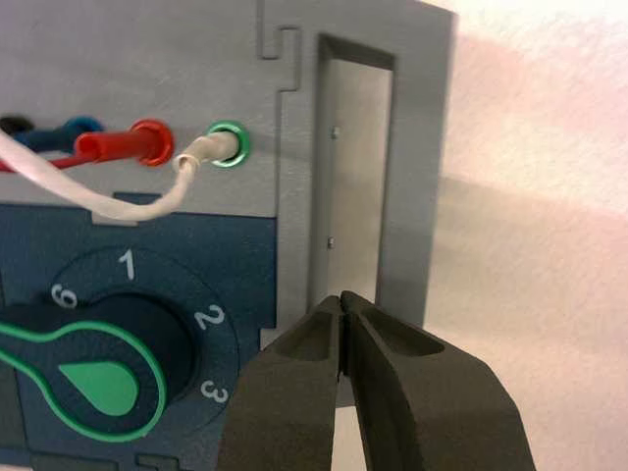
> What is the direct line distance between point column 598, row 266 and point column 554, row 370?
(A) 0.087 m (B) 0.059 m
(B)
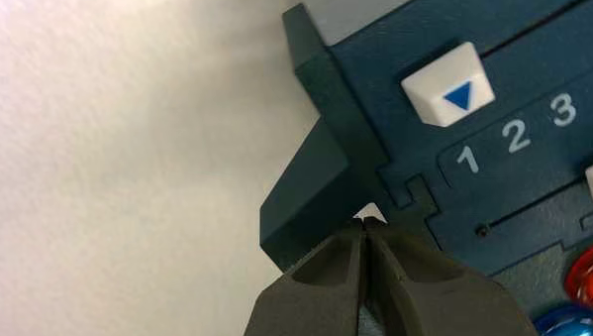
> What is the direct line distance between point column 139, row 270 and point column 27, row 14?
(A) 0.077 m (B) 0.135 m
(B)
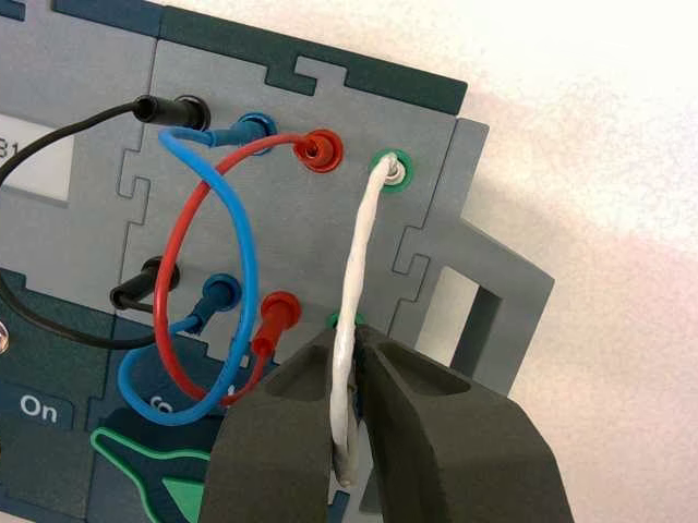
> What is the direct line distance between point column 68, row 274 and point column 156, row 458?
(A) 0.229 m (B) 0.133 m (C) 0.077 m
(C)
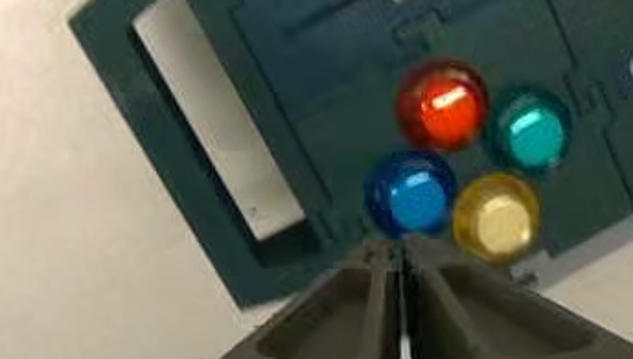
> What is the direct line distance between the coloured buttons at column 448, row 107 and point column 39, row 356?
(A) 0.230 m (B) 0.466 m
(A)
